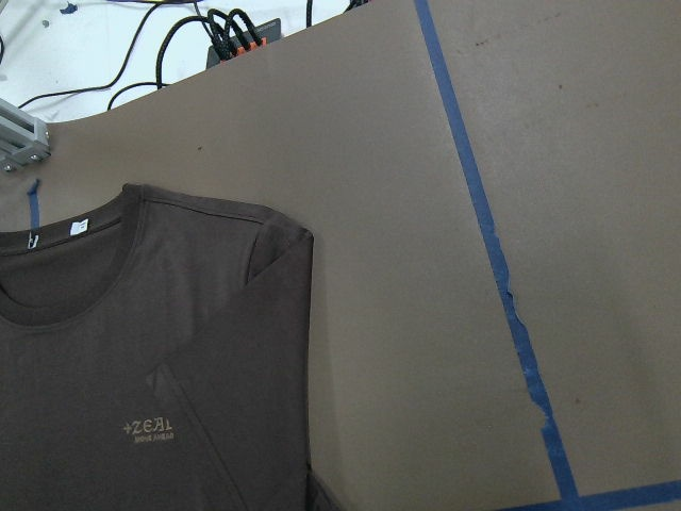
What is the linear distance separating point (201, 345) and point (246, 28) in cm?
35.6

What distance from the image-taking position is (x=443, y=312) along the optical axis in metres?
0.338

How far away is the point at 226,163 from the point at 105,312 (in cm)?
16.4

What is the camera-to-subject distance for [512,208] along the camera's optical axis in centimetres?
34.2

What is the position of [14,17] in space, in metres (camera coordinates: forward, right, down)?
(0.733, -0.492, -0.355)

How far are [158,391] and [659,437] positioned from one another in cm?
34.4

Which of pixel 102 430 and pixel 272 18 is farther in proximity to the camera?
pixel 272 18

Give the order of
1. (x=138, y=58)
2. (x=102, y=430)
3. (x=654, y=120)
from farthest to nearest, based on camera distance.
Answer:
(x=138, y=58)
(x=102, y=430)
(x=654, y=120)

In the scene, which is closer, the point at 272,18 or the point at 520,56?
the point at 520,56

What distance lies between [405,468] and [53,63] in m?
0.700

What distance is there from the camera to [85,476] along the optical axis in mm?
386

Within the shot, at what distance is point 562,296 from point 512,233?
5.2cm

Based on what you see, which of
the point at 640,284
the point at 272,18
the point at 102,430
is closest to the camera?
the point at 640,284

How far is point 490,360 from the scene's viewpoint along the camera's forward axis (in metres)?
0.321

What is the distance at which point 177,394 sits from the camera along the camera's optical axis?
1.251 feet

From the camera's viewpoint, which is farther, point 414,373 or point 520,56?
point 520,56

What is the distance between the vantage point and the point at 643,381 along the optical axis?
0.293m

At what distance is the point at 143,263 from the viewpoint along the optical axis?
1.387 feet

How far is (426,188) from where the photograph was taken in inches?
14.36

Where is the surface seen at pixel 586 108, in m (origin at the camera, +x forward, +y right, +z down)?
(0.344, 0.172, -0.102)

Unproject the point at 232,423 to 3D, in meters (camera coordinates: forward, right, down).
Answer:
(0.362, -0.080, 0.124)

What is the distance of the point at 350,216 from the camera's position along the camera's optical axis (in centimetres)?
37.7
